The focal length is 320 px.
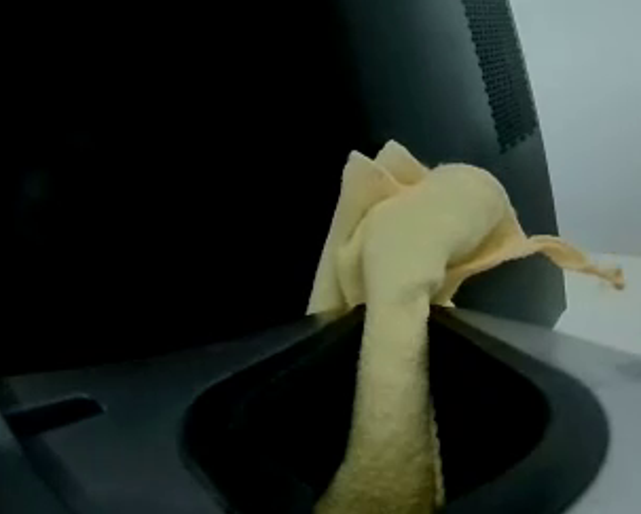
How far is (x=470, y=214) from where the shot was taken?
108mm

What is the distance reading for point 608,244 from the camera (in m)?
0.388

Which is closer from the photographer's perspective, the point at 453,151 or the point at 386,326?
the point at 386,326

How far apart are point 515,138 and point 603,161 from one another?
32.0 cm

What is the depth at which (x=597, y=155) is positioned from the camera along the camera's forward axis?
0.346 meters

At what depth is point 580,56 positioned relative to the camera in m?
0.291

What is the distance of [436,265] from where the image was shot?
105mm

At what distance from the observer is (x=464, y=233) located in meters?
0.108

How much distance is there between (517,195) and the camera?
199 mm

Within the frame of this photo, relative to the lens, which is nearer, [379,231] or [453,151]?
[379,231]

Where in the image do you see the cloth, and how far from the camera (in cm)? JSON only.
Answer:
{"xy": [428, 227], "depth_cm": 10.7}

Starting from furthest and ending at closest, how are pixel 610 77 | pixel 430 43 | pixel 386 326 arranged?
1. pixel 610 77
2. pixel 430 43
3. pixel 386 326

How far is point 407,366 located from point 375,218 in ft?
0.170

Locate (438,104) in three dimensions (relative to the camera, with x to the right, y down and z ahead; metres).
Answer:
(0.063, -0.081, 0.150)

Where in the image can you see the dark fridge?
[140, 47]

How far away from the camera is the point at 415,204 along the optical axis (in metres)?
0.111

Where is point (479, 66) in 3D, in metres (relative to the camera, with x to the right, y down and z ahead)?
(0.098, -0.118, 0.159)

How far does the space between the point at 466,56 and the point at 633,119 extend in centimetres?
36.7

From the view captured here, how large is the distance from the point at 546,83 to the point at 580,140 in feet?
0.351
